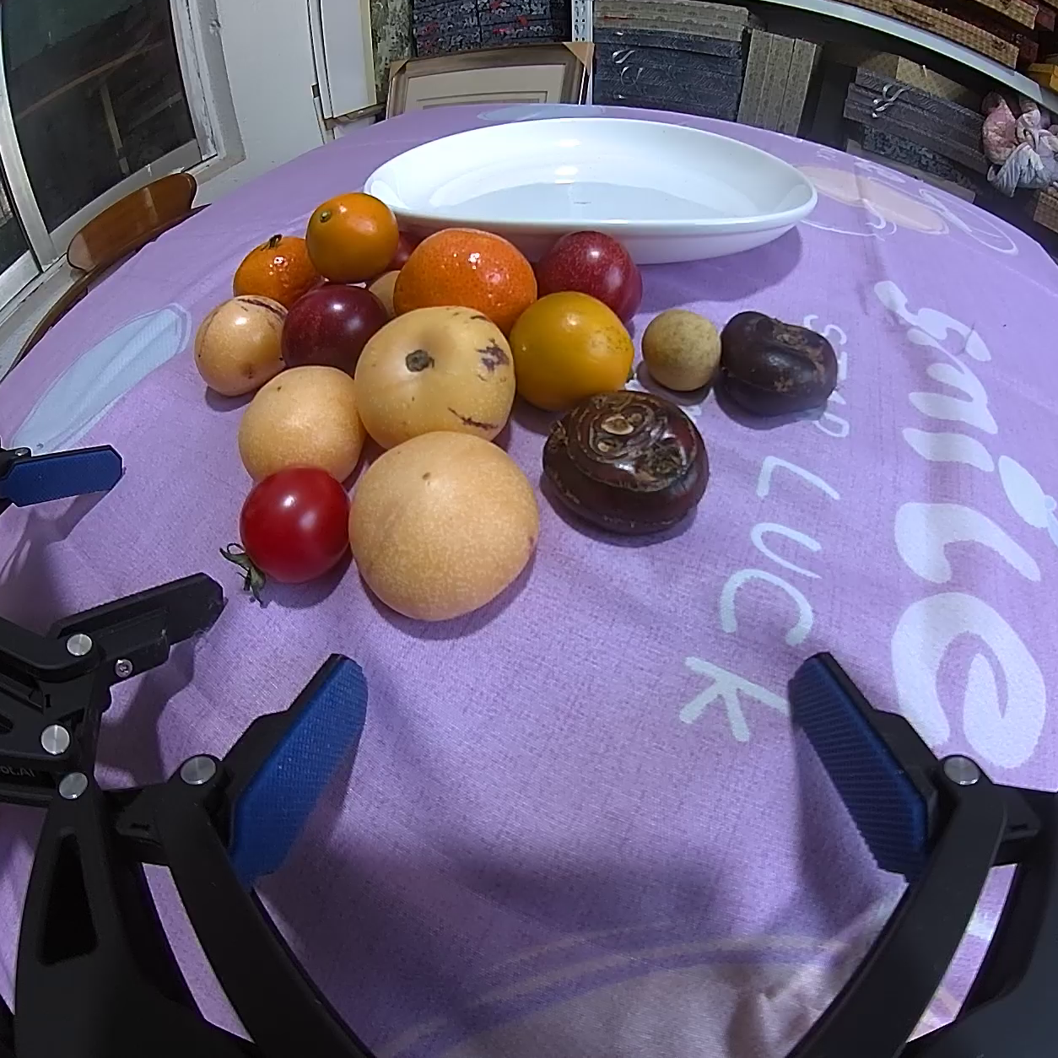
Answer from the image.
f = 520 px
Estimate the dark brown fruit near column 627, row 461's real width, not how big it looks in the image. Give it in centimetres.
3.9 centimetres.
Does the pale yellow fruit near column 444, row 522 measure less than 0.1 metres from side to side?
Yes.
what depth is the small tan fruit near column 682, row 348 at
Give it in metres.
0.157 metres.
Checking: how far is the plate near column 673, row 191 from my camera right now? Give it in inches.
11.0 inches.
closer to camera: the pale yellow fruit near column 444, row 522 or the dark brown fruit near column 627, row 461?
The pale yellow fruit.
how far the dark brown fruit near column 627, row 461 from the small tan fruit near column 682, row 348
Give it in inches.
2.1 inches.
